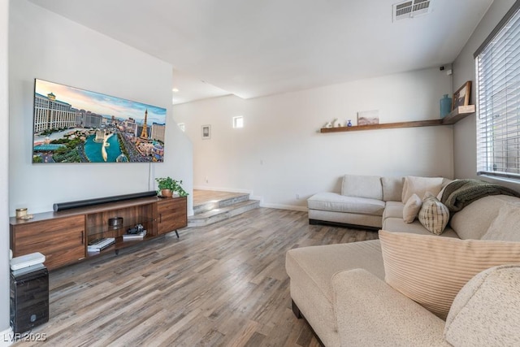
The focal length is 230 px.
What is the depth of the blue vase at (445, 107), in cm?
373.2
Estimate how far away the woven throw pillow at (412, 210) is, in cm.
248.8
